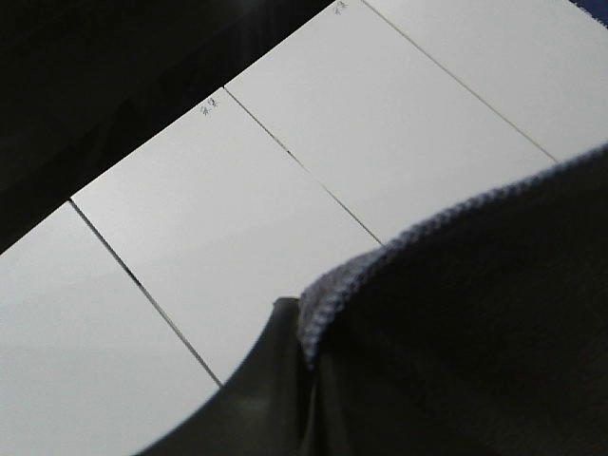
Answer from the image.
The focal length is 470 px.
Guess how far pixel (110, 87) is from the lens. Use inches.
101.0 inches.
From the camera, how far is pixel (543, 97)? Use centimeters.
104.1 centimeters.
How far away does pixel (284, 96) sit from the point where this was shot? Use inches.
40.5 inches.
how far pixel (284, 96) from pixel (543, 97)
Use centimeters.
57.0 centimeters.
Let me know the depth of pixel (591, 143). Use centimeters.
100.5 centimeters.
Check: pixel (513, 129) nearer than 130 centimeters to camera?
Yes.
